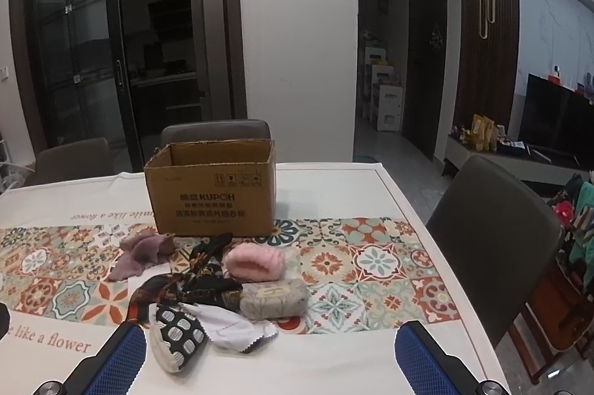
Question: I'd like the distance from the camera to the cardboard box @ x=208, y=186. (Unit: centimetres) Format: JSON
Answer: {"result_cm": 52.8}

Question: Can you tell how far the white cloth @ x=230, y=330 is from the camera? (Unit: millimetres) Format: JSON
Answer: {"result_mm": 393}

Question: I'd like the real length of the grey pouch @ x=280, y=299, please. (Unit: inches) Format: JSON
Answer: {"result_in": 3.7}

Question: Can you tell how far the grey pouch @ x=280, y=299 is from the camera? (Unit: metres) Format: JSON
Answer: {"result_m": 0.415}

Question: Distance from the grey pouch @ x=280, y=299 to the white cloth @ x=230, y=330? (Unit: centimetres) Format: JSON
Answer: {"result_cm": 8.0}

